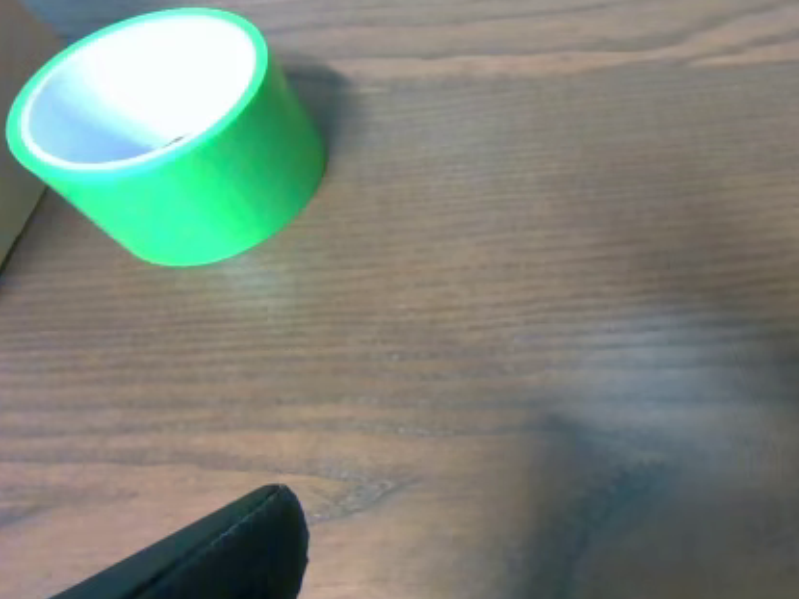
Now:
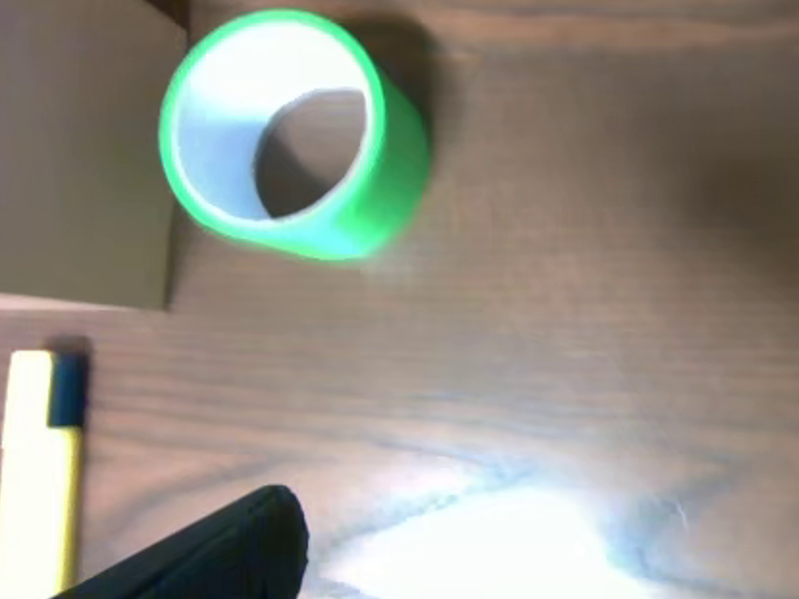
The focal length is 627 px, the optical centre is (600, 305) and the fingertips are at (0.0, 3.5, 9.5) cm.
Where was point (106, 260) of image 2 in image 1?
out of view
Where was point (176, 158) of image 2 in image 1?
[23, 119]
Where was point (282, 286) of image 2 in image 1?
[126, 294]
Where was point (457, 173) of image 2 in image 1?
[350, 180]
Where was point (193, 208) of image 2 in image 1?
[25, 158]
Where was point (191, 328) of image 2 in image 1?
out of view
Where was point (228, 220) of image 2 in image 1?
[62, 165]
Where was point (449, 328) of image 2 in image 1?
[318, 323]
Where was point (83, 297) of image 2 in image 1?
out of view
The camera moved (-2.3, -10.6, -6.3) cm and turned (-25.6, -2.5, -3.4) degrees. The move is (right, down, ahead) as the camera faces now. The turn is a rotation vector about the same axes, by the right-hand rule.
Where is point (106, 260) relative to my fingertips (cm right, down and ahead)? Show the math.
Match in image 1: out of view, so can't triangulate
Estimated depth ≈ 24.4 cm
Right of the camera ≈ -19.5 cm
Down from the camera ≈ -1.8 cm
Offset = (right, down, depth) − fingertips = (-19.5, -1.8, 24.4) − (0.0, 3.5, 9.5) = (-19.5, -5.3, 14.9) cm
Is that point where the fingertips would close? no
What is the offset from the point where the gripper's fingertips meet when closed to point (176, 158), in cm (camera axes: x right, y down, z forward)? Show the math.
Match in image 1: (23, 119)
Lens distortion: small
Corrected for the turn = (23, 119) rotated by (25.6, 2.5, 3.4) degrees = (-66, -290)
Shift in y = -290 − 158 = -448 px
Pixels from centre = -290 − 305 = -595 px
Depth = (focal length × move down − pixels from centre × move ahead) ÷ shift = (627 × (-10.6) − (-595) × (-6.3)) ÷ (-448) = (-6646.2 − 3748.5) ÷ (-448) = -10394.7 ÷ (-448) = 23.2 cm
Right of the camera ≈ -15.9 cm
Down from the camera ≈ -5.5 cm
Offset = (right, down, depth) − fingertips = (-15.9, -5.5, 23.2) − (0.0, 3.5, 9.5) = (-15.9, -9.0, 13.7) cm
Is that point where the fingertips would close? no
